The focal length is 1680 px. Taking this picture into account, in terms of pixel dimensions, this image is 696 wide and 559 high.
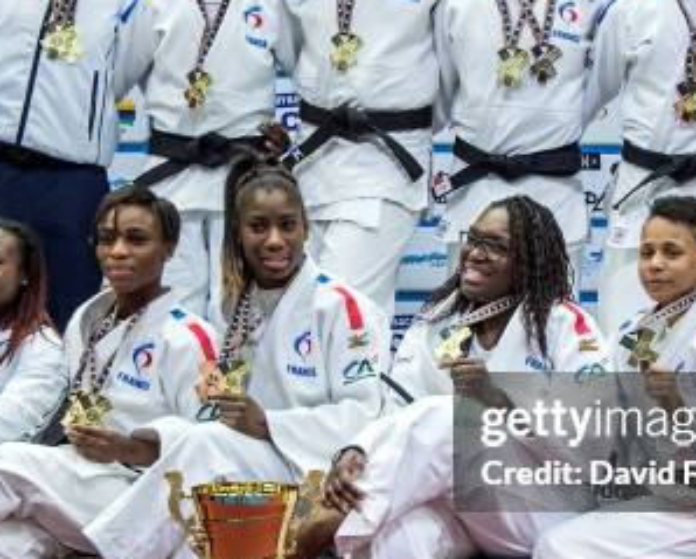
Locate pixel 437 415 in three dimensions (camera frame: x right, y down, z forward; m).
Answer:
(0.21, 0.32, 3.92)

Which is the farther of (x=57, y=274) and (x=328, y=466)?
(x=57, y=274)

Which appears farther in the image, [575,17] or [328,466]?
[575,17]

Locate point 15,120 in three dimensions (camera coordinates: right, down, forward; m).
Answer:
(-0.97, -0.46, 4.88)

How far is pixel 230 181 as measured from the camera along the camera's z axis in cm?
469

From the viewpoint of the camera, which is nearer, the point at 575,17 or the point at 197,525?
the point at 197,525

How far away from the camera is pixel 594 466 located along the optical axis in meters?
4.12

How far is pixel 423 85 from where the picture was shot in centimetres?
499

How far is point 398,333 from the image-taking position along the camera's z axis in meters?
6.36

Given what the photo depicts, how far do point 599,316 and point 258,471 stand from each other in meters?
1.33

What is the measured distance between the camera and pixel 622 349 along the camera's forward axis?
433 centimetres

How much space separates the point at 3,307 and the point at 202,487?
868 millimetres

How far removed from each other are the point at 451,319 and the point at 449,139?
218 centimetres

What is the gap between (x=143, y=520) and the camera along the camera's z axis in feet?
13.0

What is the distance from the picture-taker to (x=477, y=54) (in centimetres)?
494

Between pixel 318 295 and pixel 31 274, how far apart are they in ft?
2.41

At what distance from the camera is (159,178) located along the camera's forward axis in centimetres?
499

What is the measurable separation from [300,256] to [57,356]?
2.17 feet

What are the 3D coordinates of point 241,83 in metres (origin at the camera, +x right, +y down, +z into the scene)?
(-0.31, -0.58, 4.96)

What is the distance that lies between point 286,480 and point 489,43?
156 cm

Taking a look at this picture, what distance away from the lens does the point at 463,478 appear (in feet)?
13.0
